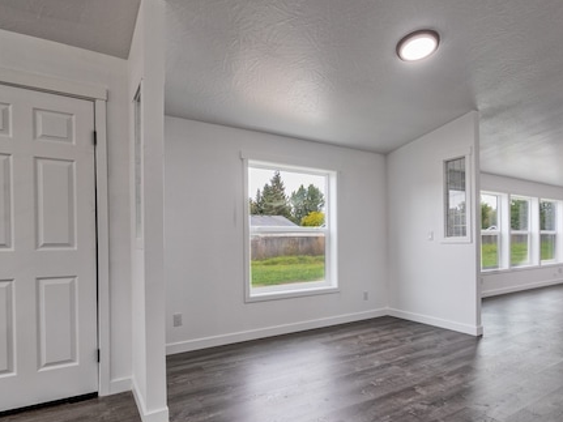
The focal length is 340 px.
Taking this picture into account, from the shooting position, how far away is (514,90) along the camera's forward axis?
3.11 m

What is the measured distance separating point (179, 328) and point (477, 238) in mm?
3220

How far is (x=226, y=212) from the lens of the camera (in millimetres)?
3650

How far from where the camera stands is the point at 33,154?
2.47 m

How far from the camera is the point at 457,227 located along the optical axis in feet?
12.0

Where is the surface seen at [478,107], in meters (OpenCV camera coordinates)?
(2.11, -1.09, 3.46)

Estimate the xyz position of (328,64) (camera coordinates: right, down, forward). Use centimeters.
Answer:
(39, -112, 274)

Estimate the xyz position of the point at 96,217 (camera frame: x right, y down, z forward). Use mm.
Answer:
(-1260, 69, 2569)

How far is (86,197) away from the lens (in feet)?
8.39

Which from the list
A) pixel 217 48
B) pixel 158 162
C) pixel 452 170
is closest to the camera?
pixel 158 162

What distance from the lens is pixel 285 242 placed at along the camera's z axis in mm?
4026

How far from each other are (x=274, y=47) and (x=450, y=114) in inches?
84.4

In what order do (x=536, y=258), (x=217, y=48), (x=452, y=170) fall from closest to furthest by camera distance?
(x=217, y=48) → (x=452, y=170) → (x=536, y=258)

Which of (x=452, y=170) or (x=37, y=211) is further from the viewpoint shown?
(x=452, y=170)

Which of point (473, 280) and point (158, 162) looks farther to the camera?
point (473, 280)

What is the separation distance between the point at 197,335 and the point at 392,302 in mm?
2606

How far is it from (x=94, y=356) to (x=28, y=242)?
867 mm

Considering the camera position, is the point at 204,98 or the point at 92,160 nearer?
the point at 92,160

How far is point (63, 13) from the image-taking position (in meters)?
2.36

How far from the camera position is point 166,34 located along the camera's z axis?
2491 millimetres

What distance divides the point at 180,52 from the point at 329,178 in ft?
7.45

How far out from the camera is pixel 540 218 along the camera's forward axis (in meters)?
6.88

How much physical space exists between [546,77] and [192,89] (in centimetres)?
313
